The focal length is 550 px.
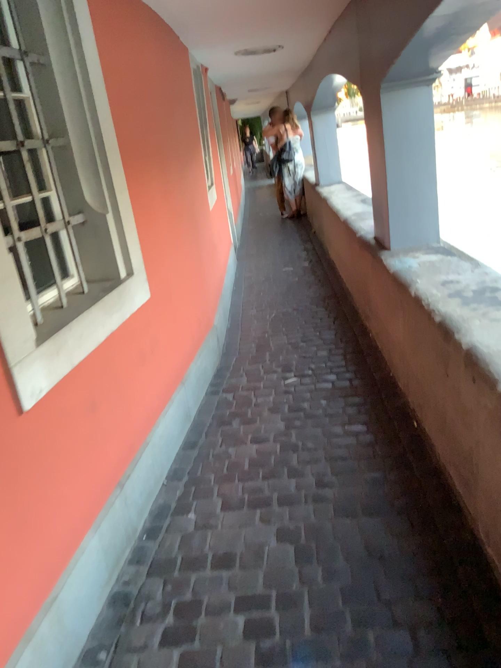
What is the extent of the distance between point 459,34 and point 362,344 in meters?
1.77

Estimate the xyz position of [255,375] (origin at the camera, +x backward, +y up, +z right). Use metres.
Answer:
(-3.22, -0.29, 0.04)

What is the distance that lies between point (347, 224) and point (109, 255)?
291cm

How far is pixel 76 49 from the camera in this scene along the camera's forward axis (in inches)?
77.1

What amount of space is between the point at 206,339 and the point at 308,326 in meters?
0.81

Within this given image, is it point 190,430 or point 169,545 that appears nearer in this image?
point 169,545

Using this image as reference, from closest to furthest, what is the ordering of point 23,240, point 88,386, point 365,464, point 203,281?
point 23,240
point 88,386
point 365,464
point 203,281

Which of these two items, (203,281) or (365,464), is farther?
(203,281)

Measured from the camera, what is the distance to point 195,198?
3363 mm

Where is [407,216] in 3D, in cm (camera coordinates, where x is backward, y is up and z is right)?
(-308, 61, 88)

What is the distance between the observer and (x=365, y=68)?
9.41 ft

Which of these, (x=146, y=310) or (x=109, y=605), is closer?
(x=109, y=605)

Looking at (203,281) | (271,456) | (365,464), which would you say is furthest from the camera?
(203,281)

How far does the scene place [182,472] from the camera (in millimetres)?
2395

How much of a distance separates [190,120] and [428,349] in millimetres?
2198

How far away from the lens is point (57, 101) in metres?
1.99

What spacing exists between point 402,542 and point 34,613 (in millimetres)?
1129

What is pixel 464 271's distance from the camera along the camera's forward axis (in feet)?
8.22

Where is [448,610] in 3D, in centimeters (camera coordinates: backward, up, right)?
(-155, -80, 56)

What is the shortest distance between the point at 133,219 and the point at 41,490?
3.85ft

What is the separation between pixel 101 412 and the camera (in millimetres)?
1905

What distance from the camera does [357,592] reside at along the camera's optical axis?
1.66 m

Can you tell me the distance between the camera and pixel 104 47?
212 centimetres
